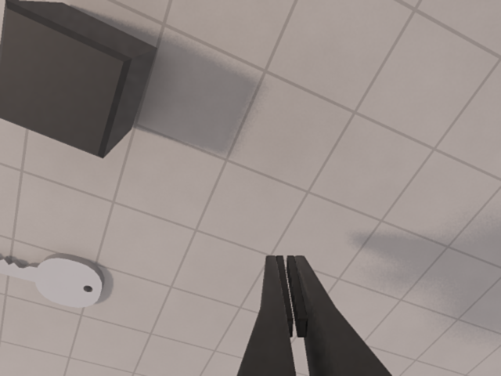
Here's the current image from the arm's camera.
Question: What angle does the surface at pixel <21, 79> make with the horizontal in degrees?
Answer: 0°.

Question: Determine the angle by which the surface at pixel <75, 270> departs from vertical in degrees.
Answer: 90°.

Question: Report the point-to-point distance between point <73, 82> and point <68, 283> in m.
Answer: 0.097 m.

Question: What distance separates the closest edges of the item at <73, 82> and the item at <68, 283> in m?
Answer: 0.063 m.

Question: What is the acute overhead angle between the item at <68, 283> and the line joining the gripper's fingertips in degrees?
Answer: 21°.

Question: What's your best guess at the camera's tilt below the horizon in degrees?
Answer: 62°.

